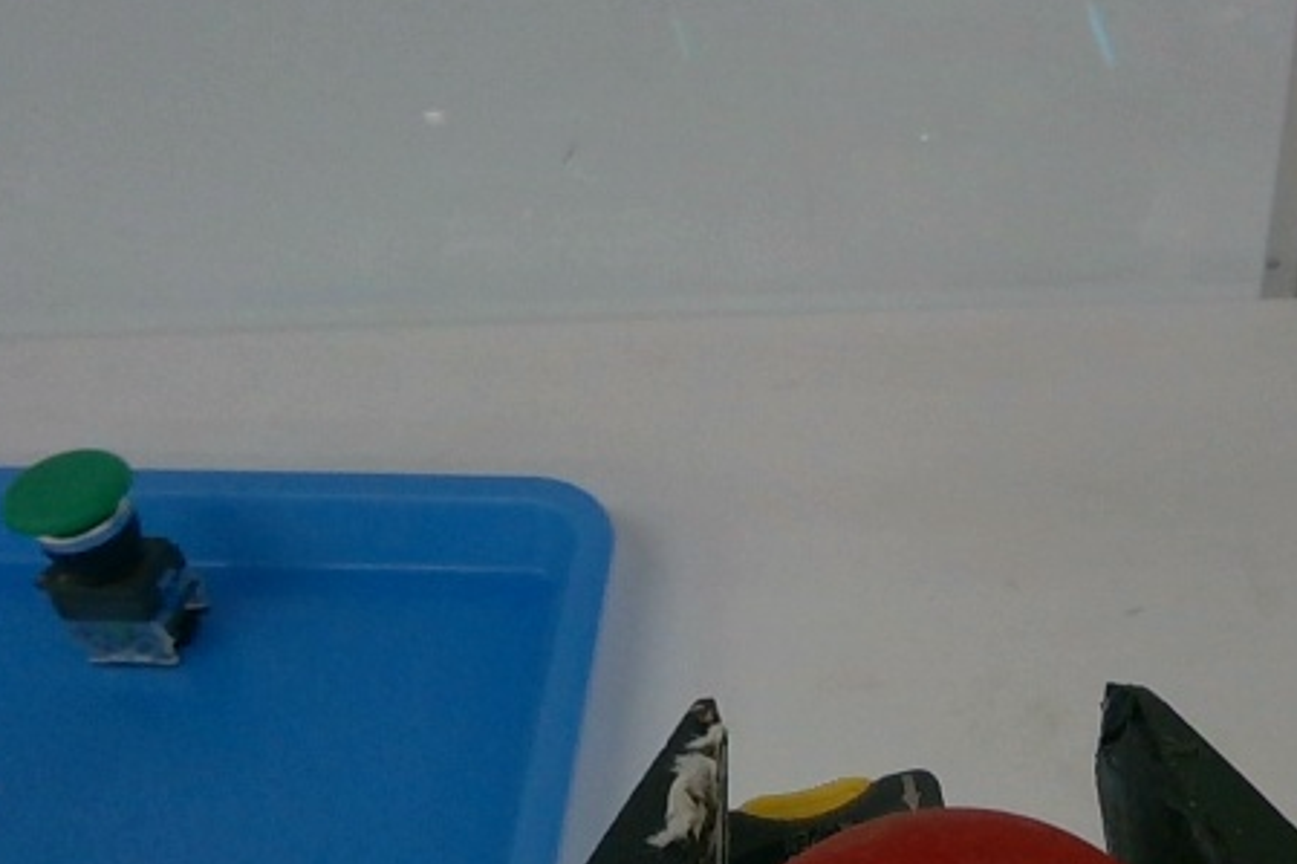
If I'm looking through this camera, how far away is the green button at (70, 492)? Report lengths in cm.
35.6

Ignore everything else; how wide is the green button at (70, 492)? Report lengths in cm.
3.7

